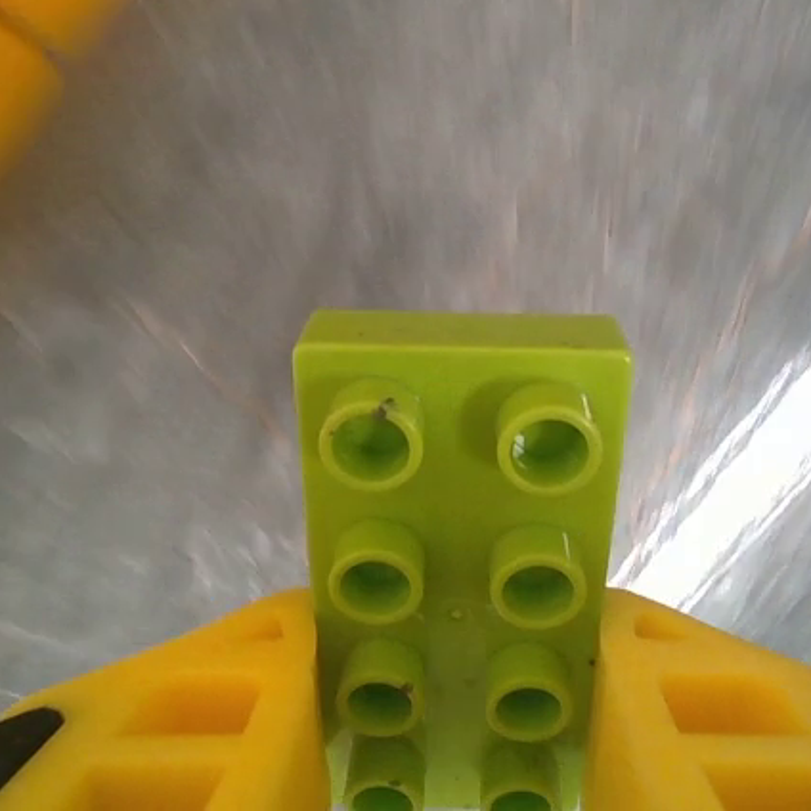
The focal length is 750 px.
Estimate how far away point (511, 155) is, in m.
0.154
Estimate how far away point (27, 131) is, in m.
0.149
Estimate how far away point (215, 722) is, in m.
0.071
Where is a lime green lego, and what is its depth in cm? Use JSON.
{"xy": [461, 437], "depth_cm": 7.0}
